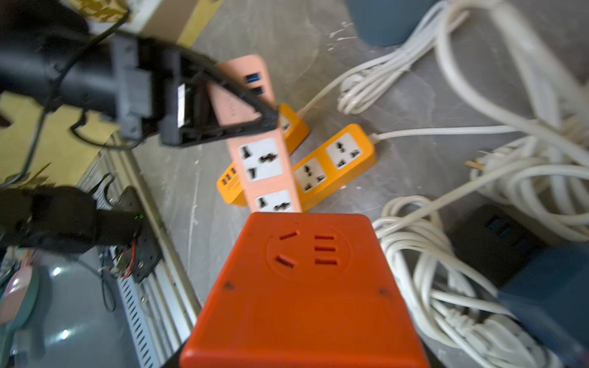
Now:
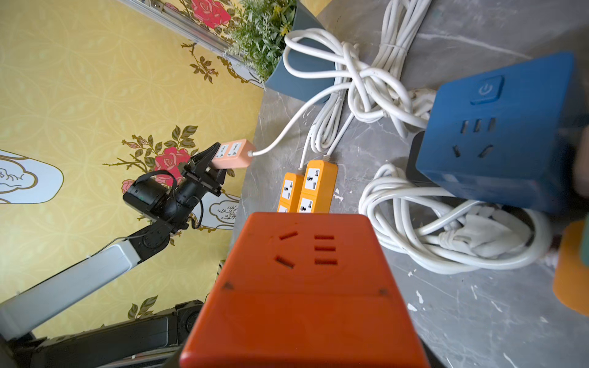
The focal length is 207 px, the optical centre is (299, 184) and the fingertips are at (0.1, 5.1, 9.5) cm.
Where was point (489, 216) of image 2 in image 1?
[515, 334]
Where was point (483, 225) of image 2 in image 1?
[511, 343]
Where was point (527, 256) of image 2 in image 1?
out of view
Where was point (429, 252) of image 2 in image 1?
[432, 317]
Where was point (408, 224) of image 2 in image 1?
[429, 286]
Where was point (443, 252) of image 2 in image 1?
[443, 324]
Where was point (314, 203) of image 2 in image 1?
[328, 182]
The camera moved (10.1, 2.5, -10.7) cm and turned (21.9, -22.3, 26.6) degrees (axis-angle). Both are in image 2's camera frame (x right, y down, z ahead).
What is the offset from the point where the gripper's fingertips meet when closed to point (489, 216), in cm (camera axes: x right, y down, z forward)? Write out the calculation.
In image 1: (515, 334)
Lens distortion: small
With the camera's turn undone = (515, 334) rotated by (-21.9, 22.3, -26.6) degrees = (1553, 461)
Disparity in x = 1553 - 489 = 1064 px
Pixels from centre = 1553 - 299 = 1254 px
Depth = (focal length * move right - pixels from centre * move ahead) / disparity = (207 * 10.1 - 1254 * (-10.7)) / 1064 = (2090.7 - (-13417.8)) / 1064 = 15508.5 / 1064 = 14.6 cm
Right of the camera ~ 13.4 cm
Down from the camera ~ 2.1 cm
Offset = (right, down, depth) - fingertips = (13.4, 2.1, 14.6) - (0.1, 5.1, 9.5) = (13.3, -3.0, 5.1) cm
Between the fingers? no
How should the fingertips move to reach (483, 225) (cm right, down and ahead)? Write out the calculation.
In image 1: (511, 343)
Lens distortion: small
With the camera's turn undone = (511, 343) rotated by (-21.9, 22.3, -26.6) degrees = (1623, 516)
Disparity in x = 1623 - 483 = 1140 px
Pixels from centre = 1623 - 299 = 1324 px
Depth = (focal length * move right - pixels from centre * move ahead) / disparity = (207 * 10.1 - 1324 * (-10.7)) / 1140 = (2090.7 - (-14166.8)) / 1140 = 16257.5 / 1140 = 14.3 cm
Right of the camera = (x - centre x) * depth / focal length = (483 - 299) * 14.3 / 207 = 12.7 cm
Down from the camera = (y - centre y) * depth / focal length = (225 - 184) * 14.3 / 207 = 2.8 cm
Offset = (right, down, depth) - fingertips = (12.7, 2.8, 14.3) - (0.1, 5.1, 9.5) = (12.6, -2.3, 4.8) cm
Between the fingers? no
